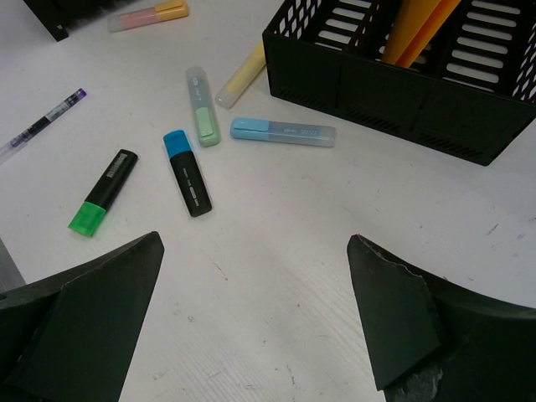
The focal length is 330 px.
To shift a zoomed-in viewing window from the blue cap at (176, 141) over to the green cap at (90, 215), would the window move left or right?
left

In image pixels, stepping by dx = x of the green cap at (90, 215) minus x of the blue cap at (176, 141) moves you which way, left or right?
left

